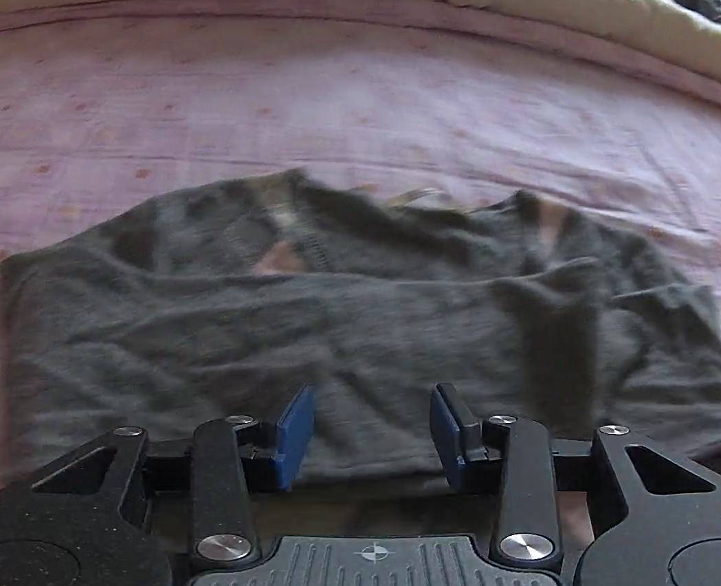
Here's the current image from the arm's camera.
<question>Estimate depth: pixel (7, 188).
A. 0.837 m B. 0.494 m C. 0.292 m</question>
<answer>C</answer>
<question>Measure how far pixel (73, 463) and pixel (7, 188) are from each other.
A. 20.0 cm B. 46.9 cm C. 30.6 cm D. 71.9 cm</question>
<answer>C</answer>
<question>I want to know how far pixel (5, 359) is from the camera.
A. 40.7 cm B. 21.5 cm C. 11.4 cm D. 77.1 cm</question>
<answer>B</answer>
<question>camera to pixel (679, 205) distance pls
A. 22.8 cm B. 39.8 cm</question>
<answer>B</answer>
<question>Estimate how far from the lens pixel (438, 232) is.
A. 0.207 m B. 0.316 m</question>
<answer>B</answer>
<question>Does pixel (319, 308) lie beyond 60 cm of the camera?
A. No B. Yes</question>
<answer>A</answer>
